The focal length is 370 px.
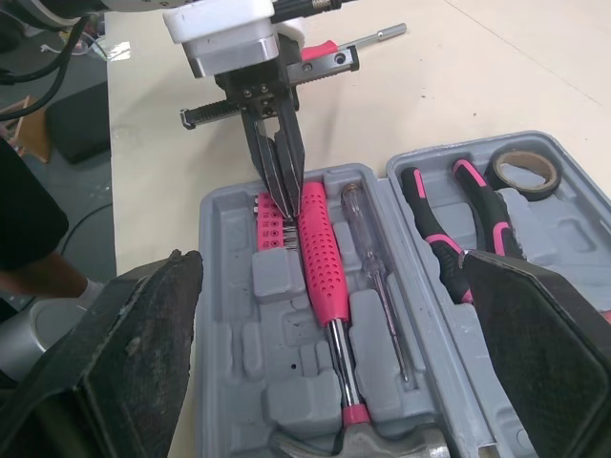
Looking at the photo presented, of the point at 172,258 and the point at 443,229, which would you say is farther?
the point at 443,229

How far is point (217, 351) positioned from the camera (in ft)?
0.633

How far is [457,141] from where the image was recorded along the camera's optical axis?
290 mm

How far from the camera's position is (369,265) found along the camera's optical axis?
216 mm

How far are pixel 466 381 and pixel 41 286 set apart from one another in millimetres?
910

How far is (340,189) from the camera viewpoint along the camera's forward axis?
0.253 meters

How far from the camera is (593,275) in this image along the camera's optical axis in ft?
0.667

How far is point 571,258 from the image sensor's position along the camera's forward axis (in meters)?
0.211

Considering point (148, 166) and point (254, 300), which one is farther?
point (148, 166)

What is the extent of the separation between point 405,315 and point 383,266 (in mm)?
32

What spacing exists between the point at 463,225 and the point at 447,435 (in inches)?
4.78

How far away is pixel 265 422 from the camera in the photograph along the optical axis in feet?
0.573

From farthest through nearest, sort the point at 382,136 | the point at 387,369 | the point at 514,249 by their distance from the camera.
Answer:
1. the point at 382,136
2. the point at 514,249
3. the point at 387,369

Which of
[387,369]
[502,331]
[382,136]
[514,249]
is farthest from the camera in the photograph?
[382,136]

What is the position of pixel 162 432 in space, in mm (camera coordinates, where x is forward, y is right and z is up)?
(68, -26, -37)

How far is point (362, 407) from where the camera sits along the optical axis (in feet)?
0.554

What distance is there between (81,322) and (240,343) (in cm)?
14.6

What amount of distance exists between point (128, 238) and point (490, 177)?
0.254 meters

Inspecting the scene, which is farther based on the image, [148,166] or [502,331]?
[148,166]

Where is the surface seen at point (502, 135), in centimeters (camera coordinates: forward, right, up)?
(26.1, 13.8, 6.7)

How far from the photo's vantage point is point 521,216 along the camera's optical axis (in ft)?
0.754

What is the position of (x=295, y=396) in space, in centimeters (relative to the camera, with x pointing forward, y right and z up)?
(17.5, -0.5, -7.7)

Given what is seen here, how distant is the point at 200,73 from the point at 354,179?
0.126 metres
